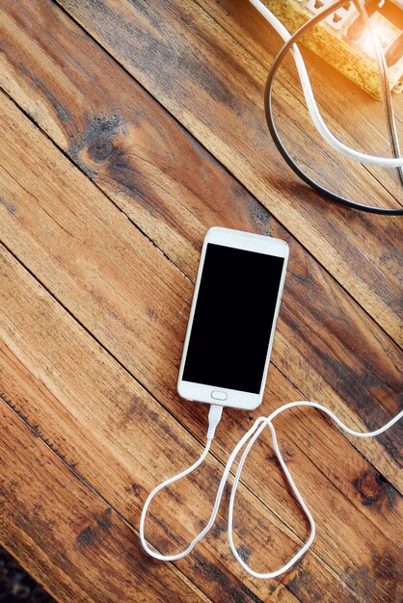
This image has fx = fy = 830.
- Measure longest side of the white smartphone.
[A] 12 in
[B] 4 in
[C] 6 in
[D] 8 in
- C
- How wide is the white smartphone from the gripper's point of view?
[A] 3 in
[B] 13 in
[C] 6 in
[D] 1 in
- A
